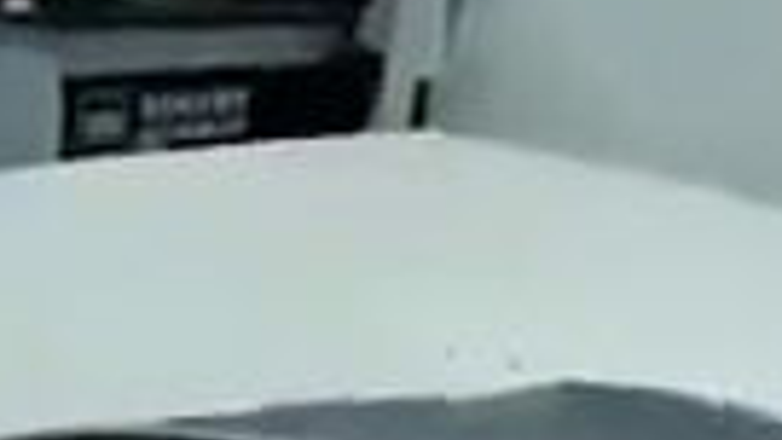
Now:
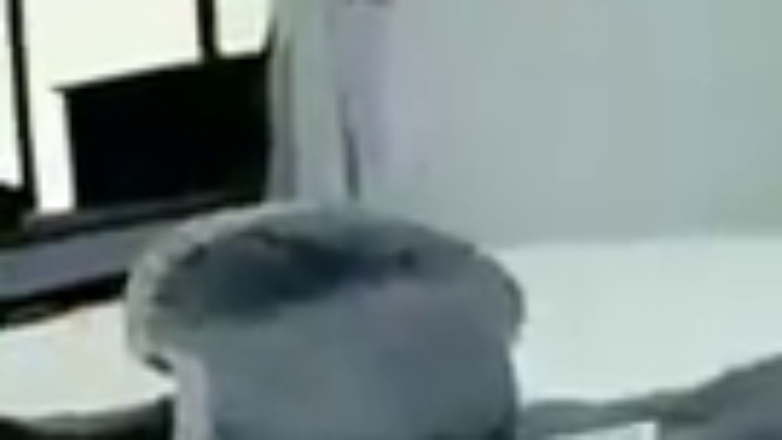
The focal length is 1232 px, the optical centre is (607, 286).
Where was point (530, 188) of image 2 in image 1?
[629, 74]
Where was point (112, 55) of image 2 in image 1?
out of view
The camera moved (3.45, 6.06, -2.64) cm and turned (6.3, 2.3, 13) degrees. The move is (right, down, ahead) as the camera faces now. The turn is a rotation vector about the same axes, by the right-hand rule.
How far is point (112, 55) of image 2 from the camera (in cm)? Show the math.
Match in image 1: out of view, so can't triangulate
Estimated depth ≈ 412.5 cm
